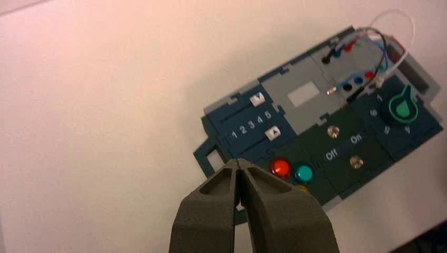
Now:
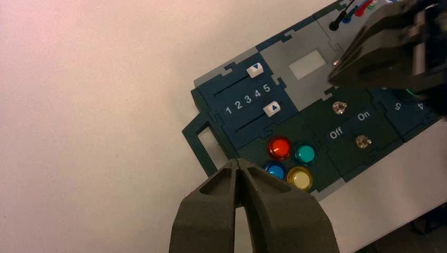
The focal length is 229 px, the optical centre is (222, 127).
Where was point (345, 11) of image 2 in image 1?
[335, 47]
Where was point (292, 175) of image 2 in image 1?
hidden
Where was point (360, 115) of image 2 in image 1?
[353, 138]
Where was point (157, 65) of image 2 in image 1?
[170, 94]
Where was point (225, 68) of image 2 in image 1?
[231, 97]
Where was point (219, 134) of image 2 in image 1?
[226, 156]
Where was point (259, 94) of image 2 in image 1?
[261, 120]
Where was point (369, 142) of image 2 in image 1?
[361, 162]
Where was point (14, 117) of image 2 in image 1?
[43, 141]
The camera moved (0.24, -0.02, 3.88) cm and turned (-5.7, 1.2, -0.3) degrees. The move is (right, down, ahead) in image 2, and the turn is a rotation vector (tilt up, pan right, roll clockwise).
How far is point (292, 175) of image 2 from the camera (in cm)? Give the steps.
In image 1: hidden, so can't triangulate
Estimated depth ≈ 28.6 cm
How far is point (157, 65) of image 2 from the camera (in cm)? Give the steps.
In image 1: (170, 94)
Lens distortion: small
With the camera's turn undone = (170, 94) rotated by (5.7, -1.2, 0.3) degrees = (164, 70)
Shift in x = 164 − 157 = 7 px, too small to triangulate
Estimated depth ≈ 40.0 cm
